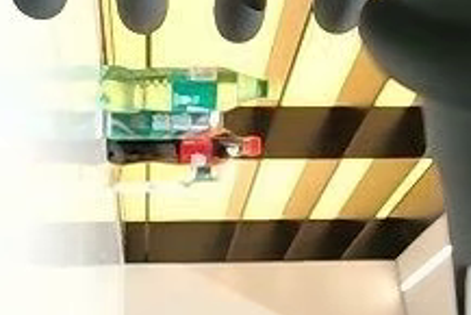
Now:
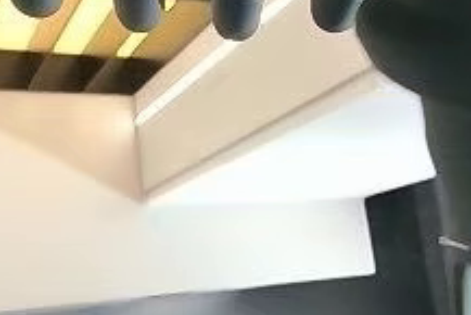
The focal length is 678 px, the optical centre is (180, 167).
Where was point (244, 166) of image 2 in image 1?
out of view
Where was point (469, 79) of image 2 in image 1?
on the gripper
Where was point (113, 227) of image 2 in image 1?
out of view
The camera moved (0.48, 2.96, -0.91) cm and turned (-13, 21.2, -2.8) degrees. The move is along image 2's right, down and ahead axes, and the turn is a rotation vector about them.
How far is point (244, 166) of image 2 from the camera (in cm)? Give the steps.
Match in image 1: out of view, so can't triangulate
Depth by eye ≈ 121.9 cm
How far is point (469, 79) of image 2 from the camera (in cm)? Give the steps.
Match in image 1: it moves with the camera, so can't triangulate
Depth by eye ≈ 7.2 cm
